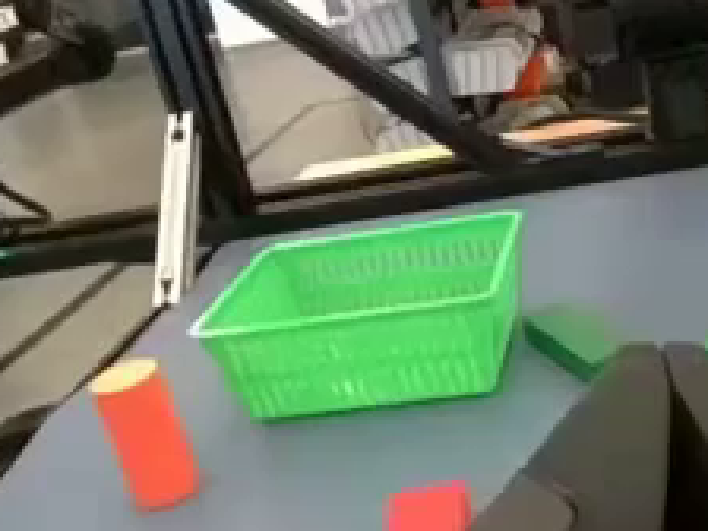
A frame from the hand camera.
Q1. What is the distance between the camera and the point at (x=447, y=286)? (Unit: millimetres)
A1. Around 556 mm.

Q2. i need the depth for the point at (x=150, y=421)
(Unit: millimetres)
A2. Around 467 mm.

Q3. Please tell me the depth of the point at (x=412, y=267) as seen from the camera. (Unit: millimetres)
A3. Around 563 mm.

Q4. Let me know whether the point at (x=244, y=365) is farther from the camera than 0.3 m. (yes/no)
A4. Yes.

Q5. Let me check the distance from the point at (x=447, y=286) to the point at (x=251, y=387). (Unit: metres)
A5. Around 0.118 m.

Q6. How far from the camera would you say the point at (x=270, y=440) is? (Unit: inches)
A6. Around 19.9 in.

